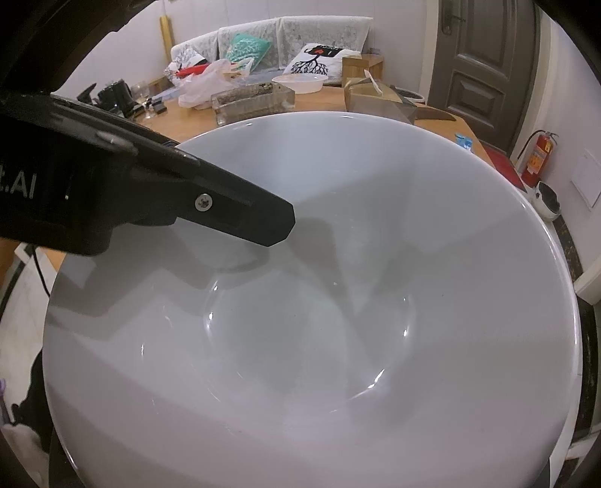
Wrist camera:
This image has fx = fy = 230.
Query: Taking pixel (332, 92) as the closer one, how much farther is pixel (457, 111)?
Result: 801 millimeters
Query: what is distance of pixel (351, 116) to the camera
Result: 71 millimeters
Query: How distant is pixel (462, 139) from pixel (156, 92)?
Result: 2402 millimeters
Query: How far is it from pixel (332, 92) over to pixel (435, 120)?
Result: 263 millimeters
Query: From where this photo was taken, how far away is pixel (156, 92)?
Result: 1450 millimeters
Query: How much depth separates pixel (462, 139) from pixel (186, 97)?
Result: 93 millimeters
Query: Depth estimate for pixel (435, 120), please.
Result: 372 millimeters
